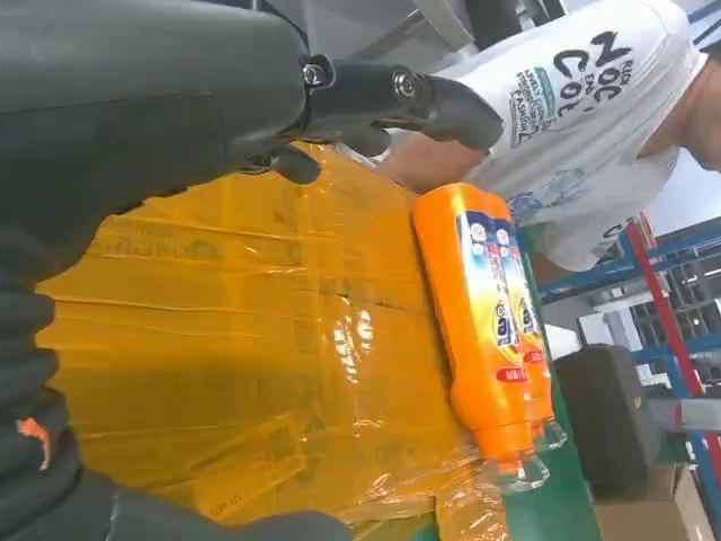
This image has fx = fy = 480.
How far does the camera sit from the spot at 339,241? -> 0.404 meters
i need the depth for the spot at 437,383 -> 0.459 meters
camera to the spot at 375,331 distance pls -> 0.401 meters
in the picture how much farther away the spot at 615,472 is than the spot at 157,378 -> 0.474 meters
Report the point-to-point distance between the spot at 339,241 and the spot at 267,291. -> 0.104 meters
distance camera the spot at 267,291 -> 0.317 meters
